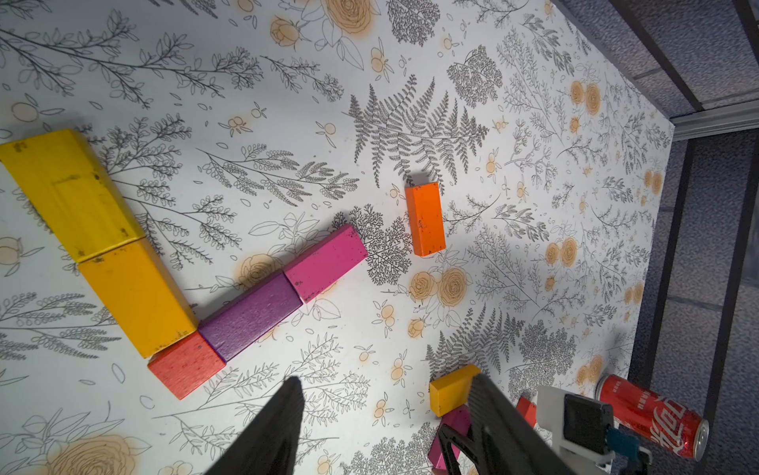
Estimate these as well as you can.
Input: The yellow block at (x=130, y=279) - right of the hand or not?
Output: nope
Input: Going 10 inches along the direction the fingers point: short of the orange block at (x=423, y=196) still?
Output: nope
Input: Lateral offset direction of the orange block at (x=423, y=196) relative to the TCP: left or right?
Output: right
Input: Please report the left/right offset of the purple block at (x=262, y=307) from the gripper. Use inches.
Output: 3.3 inches to the left
Input: Are my finger tips less than 10 inches off from the magenta block at (x=330, y=258)?
Output: yep
Input: State the up/down offset of the orange block at (x=423, y=196) from the gripper's pointing line in the gripper's frame. Use inches.
Output: 0.4 inches up
Input: What is the projected distance from the fingertips to the purple block at (x=262, y=307) along the approach direction in inches?
Output: 3.2 inches
